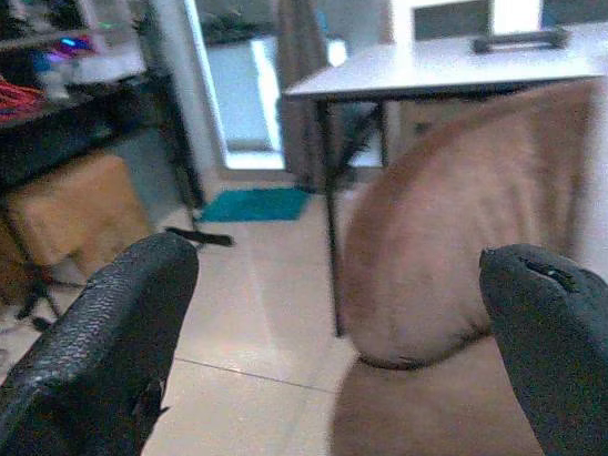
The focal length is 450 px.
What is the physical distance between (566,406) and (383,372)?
2.155 ft

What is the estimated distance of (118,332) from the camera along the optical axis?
0.213 ft

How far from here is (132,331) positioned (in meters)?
0.07

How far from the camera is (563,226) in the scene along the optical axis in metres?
0.68

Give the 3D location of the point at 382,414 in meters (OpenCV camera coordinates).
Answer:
(0.109, 0.257, 0.623)

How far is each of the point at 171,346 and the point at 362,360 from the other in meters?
0.69

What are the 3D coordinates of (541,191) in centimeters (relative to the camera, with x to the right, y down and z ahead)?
(36.2, -5.5, 68.2)

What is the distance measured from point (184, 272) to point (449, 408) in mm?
608

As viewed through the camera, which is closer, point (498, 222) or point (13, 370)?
point (13, 370)

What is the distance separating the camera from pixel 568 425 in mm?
71

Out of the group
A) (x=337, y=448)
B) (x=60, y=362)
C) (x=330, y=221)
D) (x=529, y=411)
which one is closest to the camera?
(x=60, y=362)

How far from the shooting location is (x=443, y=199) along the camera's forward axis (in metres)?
0.67

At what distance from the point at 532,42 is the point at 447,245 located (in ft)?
2.07

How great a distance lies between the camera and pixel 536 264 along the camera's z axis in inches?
3.14

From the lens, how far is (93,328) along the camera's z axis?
0.06 meters

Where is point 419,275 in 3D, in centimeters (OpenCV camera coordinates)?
(16.8, 6.9, 65.1)

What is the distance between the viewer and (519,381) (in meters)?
0.09

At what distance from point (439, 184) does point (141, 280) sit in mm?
647

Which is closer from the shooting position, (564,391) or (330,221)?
(564,391)

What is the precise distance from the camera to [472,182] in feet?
2.23

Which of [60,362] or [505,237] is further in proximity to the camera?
[505,237]

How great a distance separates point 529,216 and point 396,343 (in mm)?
281

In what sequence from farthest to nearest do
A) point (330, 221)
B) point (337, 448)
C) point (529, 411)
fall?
point (330, 221), point (337, 448), point (529, 411)
